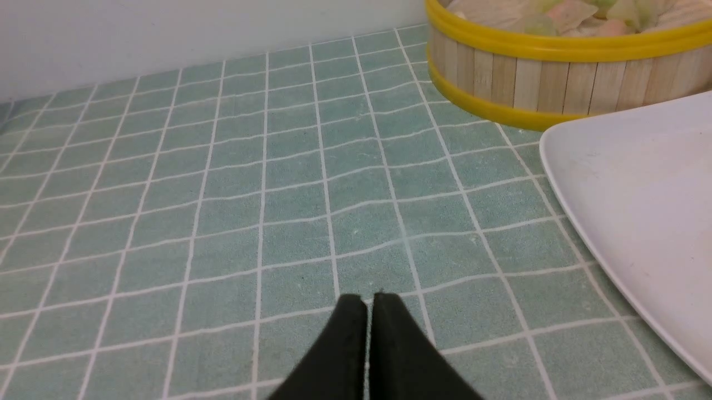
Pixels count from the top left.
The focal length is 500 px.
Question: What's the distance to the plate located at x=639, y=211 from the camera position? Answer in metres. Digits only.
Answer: 0.304

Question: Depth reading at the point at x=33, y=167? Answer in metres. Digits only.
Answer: 0.454

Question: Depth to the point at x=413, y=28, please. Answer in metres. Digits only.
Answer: 0.558

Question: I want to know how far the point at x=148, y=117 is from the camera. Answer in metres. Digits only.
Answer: 0.494

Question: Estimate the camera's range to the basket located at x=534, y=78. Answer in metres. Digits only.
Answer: 0.362

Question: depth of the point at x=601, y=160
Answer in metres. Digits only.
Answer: 0.339

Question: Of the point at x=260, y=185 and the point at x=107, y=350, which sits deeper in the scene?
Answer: point at x=260, y=185

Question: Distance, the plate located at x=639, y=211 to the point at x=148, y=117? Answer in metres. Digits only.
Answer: 0.429

